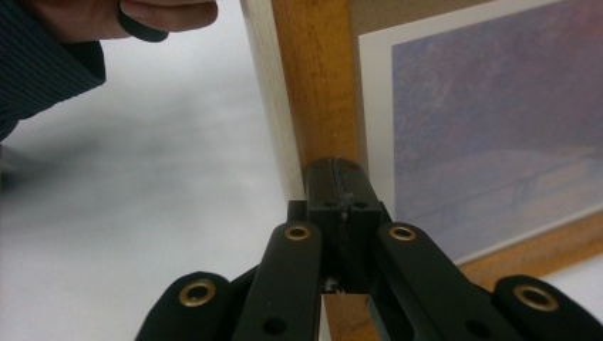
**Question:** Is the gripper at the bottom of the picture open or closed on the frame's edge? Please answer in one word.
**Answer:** Closed

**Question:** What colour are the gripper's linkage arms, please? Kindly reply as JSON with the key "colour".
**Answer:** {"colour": "black"}

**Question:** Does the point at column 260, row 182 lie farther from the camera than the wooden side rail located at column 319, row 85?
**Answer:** yes

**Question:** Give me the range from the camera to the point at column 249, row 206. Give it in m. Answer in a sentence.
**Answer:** The camera is separated from the point at column 249, row 206 by 0.227 m.

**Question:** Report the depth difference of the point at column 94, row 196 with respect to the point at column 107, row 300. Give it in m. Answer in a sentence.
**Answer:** The point at column 94, row 196 sits deeper in the scene than the point at column 107, row 300, by 0.043 m.

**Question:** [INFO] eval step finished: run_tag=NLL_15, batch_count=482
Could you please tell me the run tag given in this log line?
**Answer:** The run tag is NLL_15.

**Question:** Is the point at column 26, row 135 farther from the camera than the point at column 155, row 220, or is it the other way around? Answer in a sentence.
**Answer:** Between the point at column 155, row 220 and the point at column 26, row 135, the one that lies farther from the camera is the point at column 26, row 135.

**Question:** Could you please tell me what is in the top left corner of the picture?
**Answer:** It is a person's hand, with a dark sleeve at the wrist.

